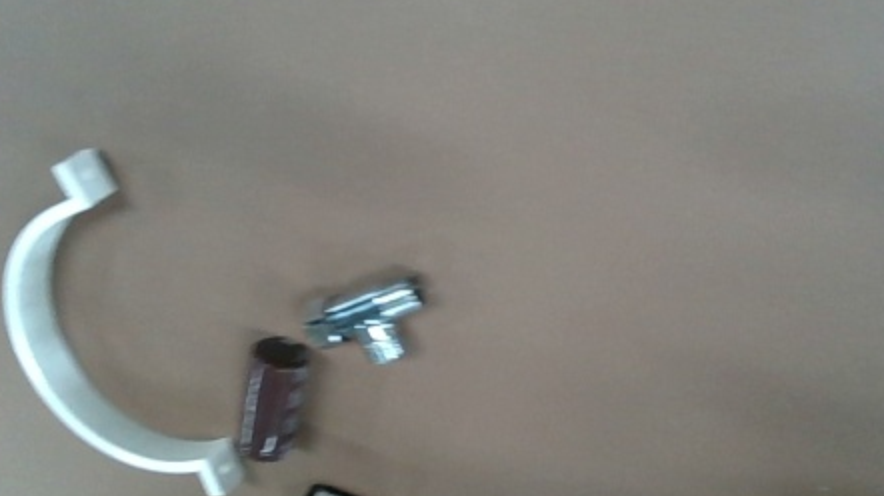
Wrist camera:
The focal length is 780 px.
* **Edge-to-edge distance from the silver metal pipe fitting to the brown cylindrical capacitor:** 1.8 centimetres
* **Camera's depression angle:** 66 degrees
